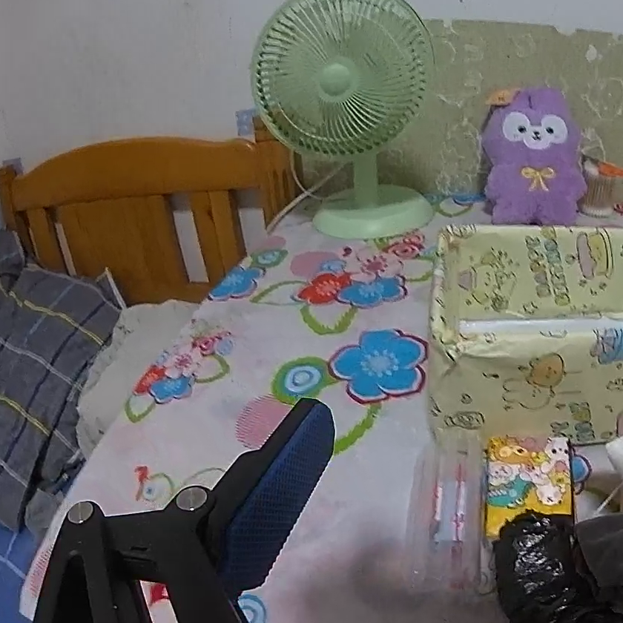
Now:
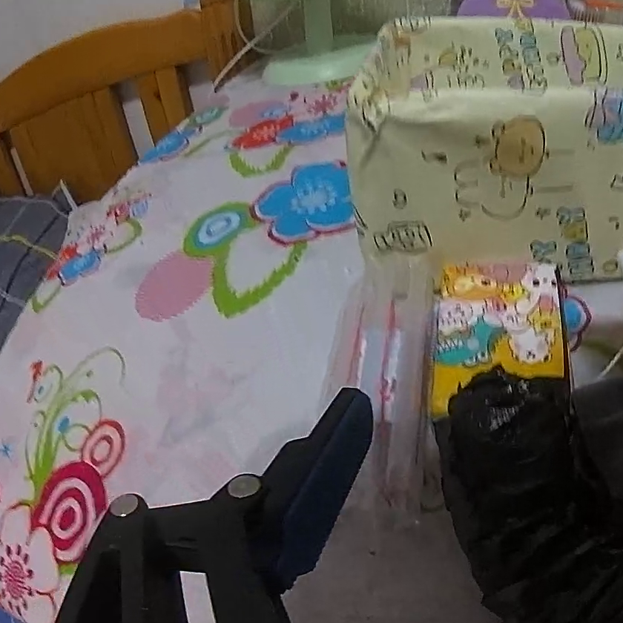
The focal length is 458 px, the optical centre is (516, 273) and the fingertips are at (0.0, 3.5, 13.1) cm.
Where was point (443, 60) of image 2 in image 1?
[484, 260]
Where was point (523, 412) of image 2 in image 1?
[546, 537]
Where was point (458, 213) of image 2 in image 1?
[503, 406]
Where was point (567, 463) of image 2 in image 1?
[571, 567]
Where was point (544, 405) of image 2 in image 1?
[558, 532]
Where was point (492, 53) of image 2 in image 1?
[523, 255]
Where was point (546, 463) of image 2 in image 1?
[558, 567]
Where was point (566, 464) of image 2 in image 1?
[570, 568]
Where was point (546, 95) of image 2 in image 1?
[566, 337]
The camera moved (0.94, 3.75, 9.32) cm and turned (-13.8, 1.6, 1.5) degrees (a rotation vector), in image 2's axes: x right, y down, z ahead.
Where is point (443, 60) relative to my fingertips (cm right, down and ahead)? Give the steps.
Same point in image 1: (484, 260)
Lens distortion: too large to triangulate
Depth ≈ 27.3 cm
Right of the camera ≈ -4.8 cm
Down from the camera ≈ -13.9 cm
From the fingertips = (right, down, depth) − fingertips = (-4.8, -13.9, 27.3) − (0.0, 3.5, 13.1) = (-4.8, -17.4, 14.2) cm
Is that point where the fingertips would close? no
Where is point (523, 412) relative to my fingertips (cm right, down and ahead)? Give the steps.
Same point in image 1: (546, 537)
Lens distortion: too large to triangulate
Depth ≈ 12.6 cm
Right of the camera ≈ 0.2 cm
Down from the camera ≈ 4.0 cm
From the fingertips = (right, down, depth) − fingertips = (0.2, 4.0, 12.6) − (0.0, 3.5, 13.1) = (0.2, 0.5, -0.5) cm
Is that point where the fingertips would close? yes
